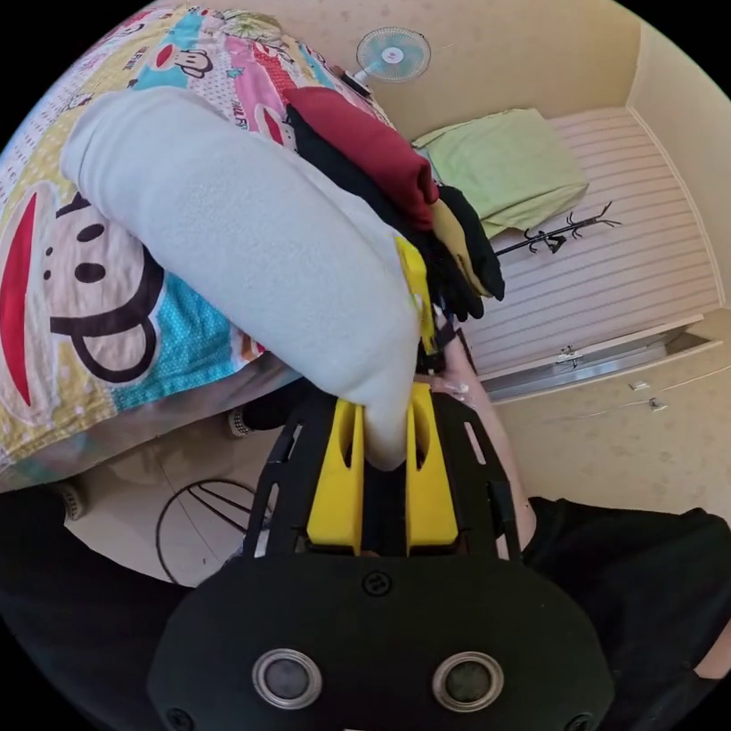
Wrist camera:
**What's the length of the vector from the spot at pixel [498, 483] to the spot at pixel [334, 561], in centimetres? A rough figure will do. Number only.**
6

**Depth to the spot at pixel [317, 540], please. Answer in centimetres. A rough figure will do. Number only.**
6

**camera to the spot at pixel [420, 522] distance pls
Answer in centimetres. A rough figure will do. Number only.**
6

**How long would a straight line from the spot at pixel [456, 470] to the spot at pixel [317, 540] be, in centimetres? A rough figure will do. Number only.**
5

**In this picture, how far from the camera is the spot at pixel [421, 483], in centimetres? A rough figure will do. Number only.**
7

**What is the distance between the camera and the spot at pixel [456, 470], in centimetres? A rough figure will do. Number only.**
7

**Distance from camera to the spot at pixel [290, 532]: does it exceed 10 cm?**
no

